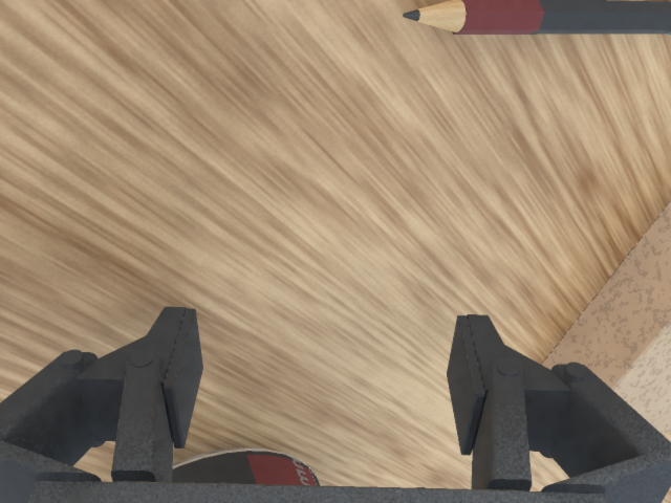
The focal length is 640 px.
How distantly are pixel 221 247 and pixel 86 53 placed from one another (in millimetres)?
58

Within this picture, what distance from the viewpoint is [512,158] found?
0.189 metres

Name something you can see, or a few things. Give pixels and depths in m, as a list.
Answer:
- pencil (547, 17): 0.156 m

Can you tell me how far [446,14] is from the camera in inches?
5.75

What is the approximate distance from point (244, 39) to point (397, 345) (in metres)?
0.118

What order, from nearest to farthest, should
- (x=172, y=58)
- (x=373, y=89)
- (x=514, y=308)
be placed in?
(x=172, y=58) → (x=373, y=89) → (x=514, y=308)

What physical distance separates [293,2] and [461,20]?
40 mm

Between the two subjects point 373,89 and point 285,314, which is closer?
point 373,89

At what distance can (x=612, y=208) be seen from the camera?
0.220m

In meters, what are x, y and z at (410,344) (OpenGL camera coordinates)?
(0.026, -0.032, -0.219)

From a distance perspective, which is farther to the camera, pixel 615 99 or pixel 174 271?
pixel 615 99

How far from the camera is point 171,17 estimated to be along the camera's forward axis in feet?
0.428

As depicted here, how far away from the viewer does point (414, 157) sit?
0.175m

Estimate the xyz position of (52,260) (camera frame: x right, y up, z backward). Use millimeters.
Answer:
(-67, -2, -150)

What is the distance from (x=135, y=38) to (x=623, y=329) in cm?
19.2

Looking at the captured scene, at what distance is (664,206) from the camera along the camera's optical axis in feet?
0.757

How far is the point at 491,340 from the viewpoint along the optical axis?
0.491ft

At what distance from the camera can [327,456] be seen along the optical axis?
237 millimetres
